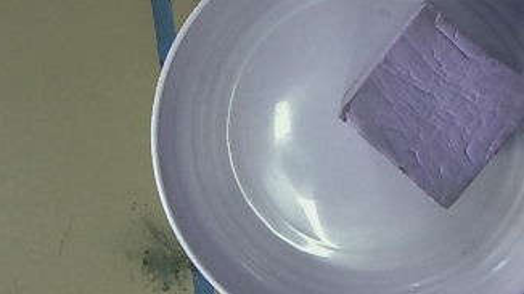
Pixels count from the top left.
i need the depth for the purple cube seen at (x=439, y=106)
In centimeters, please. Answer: It's roughly 29.3 cm from the lens.
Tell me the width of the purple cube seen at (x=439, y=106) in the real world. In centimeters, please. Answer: Approximately 5.8 cm.
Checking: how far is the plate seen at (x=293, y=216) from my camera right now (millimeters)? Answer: Approximately 369 mm.
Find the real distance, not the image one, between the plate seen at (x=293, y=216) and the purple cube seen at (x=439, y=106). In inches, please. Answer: approx 4.4 in
